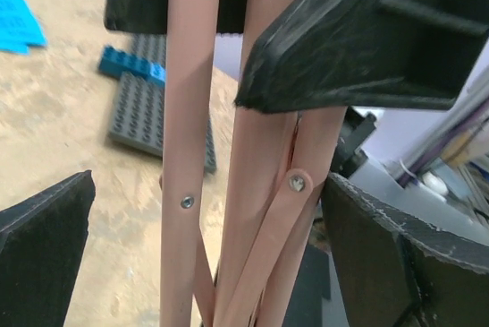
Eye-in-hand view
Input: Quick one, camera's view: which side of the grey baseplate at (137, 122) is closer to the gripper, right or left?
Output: right
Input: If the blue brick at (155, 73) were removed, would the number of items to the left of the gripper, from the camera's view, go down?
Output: yes
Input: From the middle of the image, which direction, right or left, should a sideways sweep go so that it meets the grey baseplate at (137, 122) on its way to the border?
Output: left
